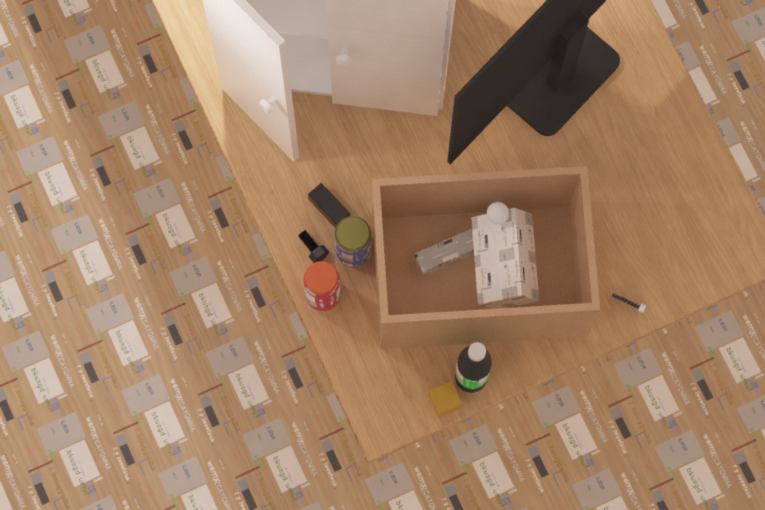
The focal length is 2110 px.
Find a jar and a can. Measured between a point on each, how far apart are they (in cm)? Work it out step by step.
Jar: pixel (322, 286), depth ≈ 375.2 cm
Can: pixel (353, 241), depth ≈ 378.7 cm
Difference across the image ≈ 9.8 cm
Depth difference = 378.7 − 375.2 = 3.5 cm
Straight-line distance = √(difference across the image² + depth difference²) = √(9.8² + 3.5²) = 10.4 cm
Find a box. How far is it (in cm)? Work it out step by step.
Pixel: (505, 260)
Edges: (502, 223), (509, 306)
Size in pixels = √((509 − 502)² + (306 − 223)²) = 83 px
Actual size ≈ 14.8 cm
Depth = focal length × actual size ÷ size in pixels = 2110 × 14.8 ÷ 83 = 376.2 cm
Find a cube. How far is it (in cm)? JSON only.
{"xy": [445, 399], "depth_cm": 379.3}
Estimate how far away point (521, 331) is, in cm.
378.7
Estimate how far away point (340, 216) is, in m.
3.88
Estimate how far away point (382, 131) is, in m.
3.97
